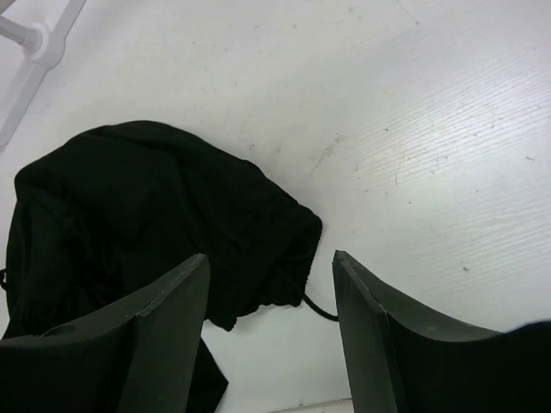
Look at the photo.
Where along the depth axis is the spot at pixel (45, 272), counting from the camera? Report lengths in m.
Around 0.369m
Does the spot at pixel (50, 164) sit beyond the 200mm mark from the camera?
Yes
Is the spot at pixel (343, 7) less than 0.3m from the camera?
No
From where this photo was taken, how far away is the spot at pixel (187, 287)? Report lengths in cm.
Around 11.6cm
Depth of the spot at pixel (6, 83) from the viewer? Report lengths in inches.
Around 23.3in
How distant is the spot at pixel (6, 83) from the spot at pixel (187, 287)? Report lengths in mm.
Around 667mm
